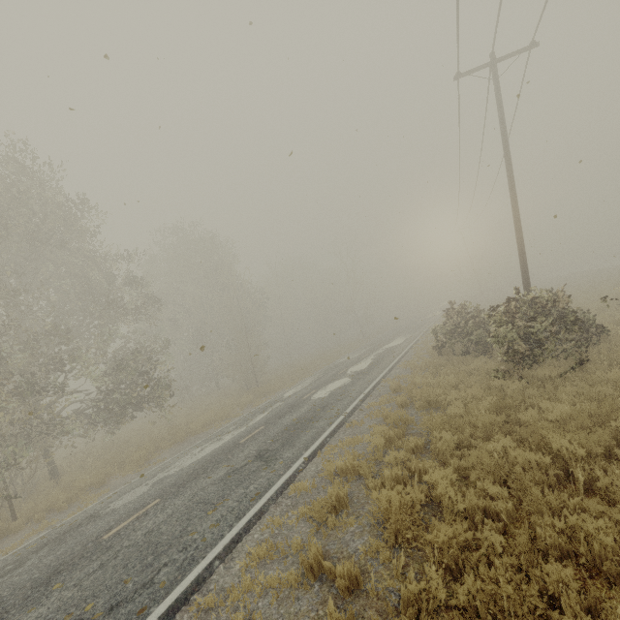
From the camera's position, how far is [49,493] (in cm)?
1305

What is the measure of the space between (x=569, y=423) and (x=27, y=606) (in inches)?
427

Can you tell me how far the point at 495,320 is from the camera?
406 inches

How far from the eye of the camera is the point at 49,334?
45.3ft

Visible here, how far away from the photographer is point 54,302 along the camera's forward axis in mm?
16250

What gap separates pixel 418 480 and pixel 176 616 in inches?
185

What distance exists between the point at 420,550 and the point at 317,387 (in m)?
13.4

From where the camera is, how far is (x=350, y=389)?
15.3 metres

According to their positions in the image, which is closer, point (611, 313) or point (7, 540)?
point (7, 540)

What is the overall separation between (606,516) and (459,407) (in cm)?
488

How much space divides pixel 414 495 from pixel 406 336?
26903 millimetres

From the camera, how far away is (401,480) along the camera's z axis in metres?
6.16

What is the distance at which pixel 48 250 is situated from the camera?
16.0 m

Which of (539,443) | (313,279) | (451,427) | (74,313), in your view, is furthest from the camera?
(313,279)

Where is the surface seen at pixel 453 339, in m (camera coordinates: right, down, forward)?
(7.15, 1.47, 15.41)

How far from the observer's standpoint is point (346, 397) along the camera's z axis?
14039mm

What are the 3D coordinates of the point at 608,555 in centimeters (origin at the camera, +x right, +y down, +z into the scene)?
(349, 287, 362)

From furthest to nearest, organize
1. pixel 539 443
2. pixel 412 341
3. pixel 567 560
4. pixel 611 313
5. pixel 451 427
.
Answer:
pixel 412 341, pixel 611 313, pixel 451 427, pixel 539 443, pixel 567 560

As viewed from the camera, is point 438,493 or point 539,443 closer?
point 438,493

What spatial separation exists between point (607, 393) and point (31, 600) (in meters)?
12.8

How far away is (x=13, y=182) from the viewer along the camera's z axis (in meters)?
13.6

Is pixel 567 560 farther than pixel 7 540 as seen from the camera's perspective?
No
